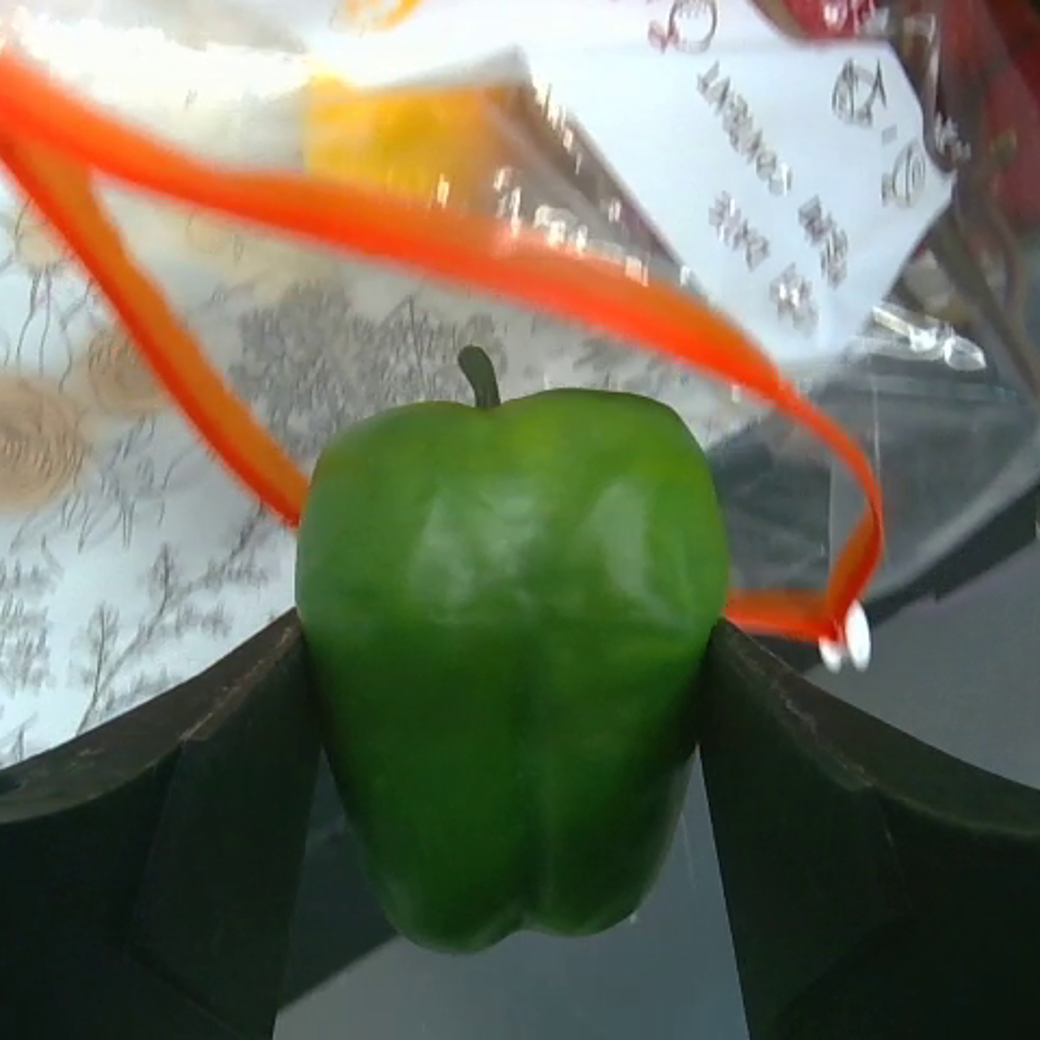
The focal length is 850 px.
Prompt: What's the grasp width for the green pepper?
Response: About 6.1 centimeters

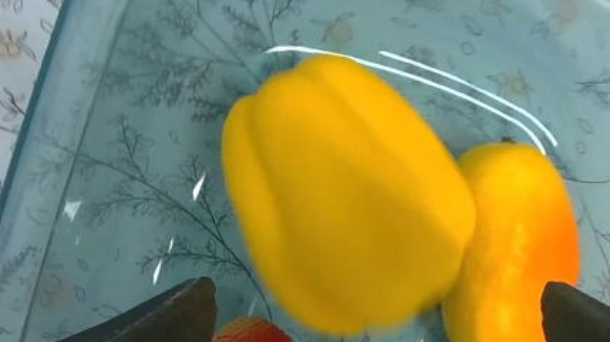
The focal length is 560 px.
Prompt: What's the grasp width for the yellow pepper?
Response: About 7.2 centimeters

